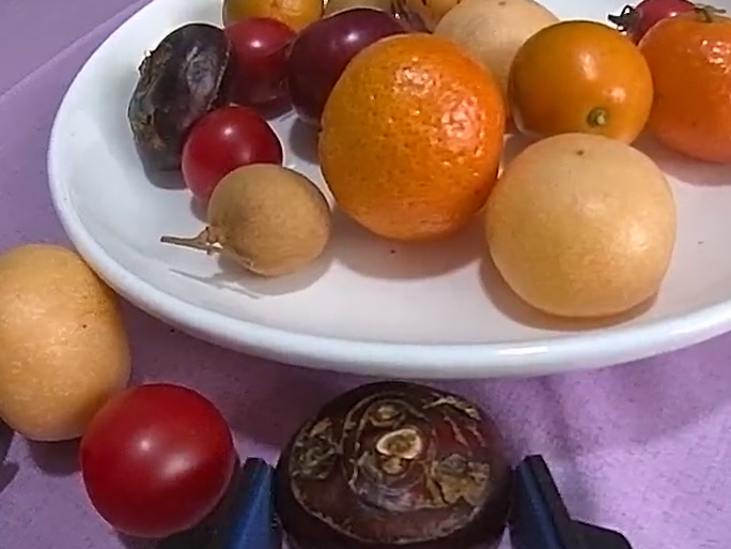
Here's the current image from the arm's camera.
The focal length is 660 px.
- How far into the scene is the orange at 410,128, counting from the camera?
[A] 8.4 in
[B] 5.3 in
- B
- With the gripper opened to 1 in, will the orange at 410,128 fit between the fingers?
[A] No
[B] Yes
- A
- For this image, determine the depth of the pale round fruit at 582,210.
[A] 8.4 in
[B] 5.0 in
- B
